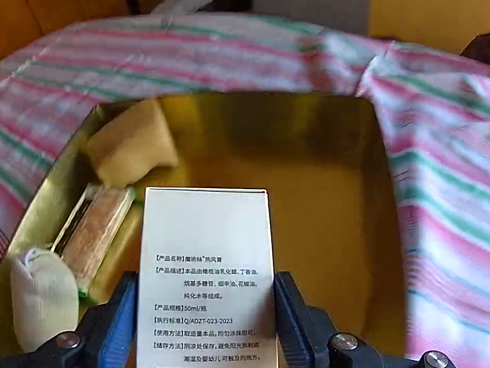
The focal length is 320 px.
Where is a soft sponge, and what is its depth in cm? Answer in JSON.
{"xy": [131, 144], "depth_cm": 27.8}
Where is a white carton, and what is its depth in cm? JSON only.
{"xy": [209, 309], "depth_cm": 10.7}
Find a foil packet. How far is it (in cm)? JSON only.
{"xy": [97, 233], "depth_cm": 25.0}
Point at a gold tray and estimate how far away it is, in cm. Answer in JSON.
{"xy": [380, 162], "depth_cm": 21.4}
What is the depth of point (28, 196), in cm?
33.2
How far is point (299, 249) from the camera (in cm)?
23.0
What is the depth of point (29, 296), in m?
0.187
